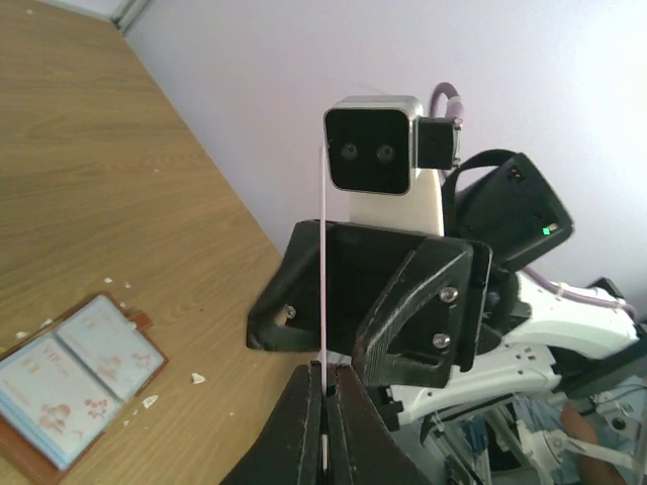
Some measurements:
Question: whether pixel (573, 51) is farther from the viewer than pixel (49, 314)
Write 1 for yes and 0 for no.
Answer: 1

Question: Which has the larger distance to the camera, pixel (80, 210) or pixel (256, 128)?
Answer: Pixel (256, 128) is farther.

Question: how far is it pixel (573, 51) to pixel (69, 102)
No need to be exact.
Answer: It's about 72 centimeters.

